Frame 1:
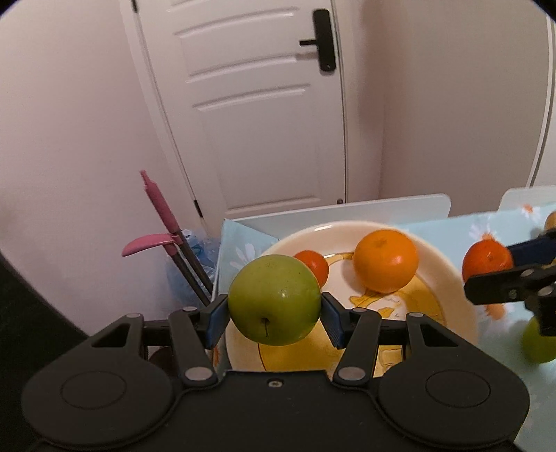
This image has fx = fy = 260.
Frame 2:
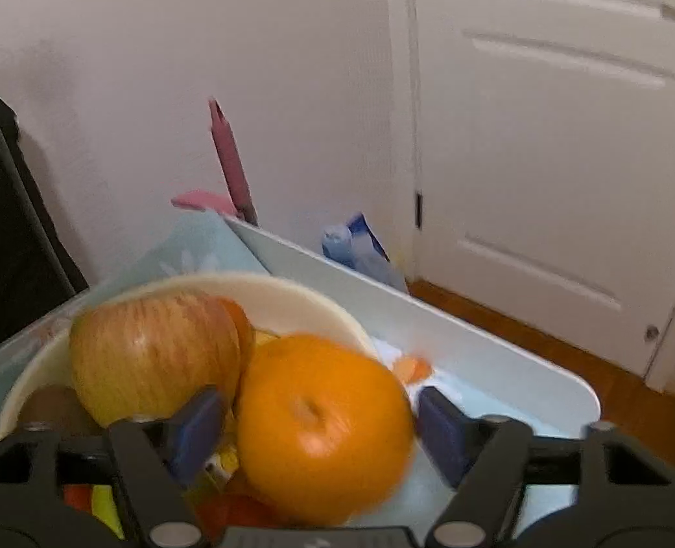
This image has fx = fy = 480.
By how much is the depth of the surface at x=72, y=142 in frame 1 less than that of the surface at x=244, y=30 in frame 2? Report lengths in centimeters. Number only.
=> 29.7
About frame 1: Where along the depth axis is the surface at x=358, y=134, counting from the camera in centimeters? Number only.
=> 104.0
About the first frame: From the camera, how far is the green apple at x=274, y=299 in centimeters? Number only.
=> 12.3
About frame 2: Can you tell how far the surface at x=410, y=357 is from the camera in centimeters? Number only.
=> 25.7
